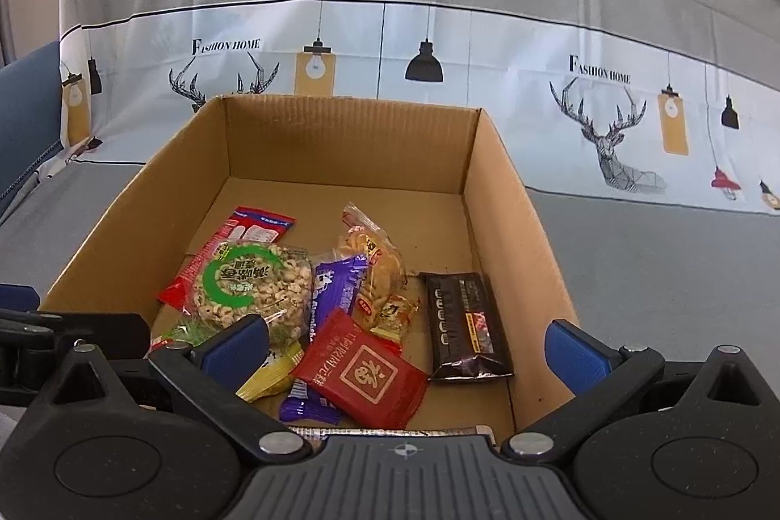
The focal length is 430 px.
### To move the view from the purple wrapper at 337,288 over to the dark chocolate bar at 464,325, should the camera pan right or left?
1: left
2: right
2

### To line the purple wrapper at 337,288 up vertically with the dark chocolate bar at 464,325 in the picture, must the purple wrapper at 337,288 slide to the right?
1: no
2: yes
2

